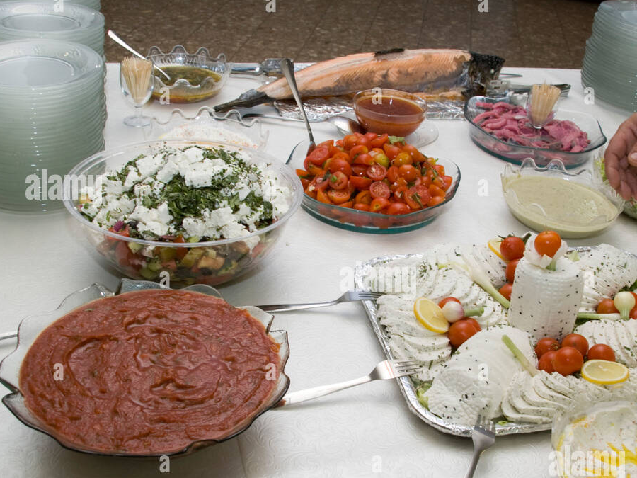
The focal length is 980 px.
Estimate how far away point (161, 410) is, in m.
0.97
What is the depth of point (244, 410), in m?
0.98
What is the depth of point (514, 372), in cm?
108.2
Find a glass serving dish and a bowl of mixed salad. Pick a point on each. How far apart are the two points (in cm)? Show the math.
Glass serving dish: pixel (100, 292), depth ≈ 109.2 cm
Bowl of mixed salad: pixel (181, 209), depth ≈ 117.1 cm
Difference in the image plane ≈ 12.5 cm
Depth difference = 117.1 - 109.2 = 7.9 cm
Straight-line distance = √(difference in the image plane² + depth difference²) = √(12.5² + 7.9²) = 14.8 cm
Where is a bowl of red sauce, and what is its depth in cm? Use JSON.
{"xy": [144, 370], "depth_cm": 101.0}
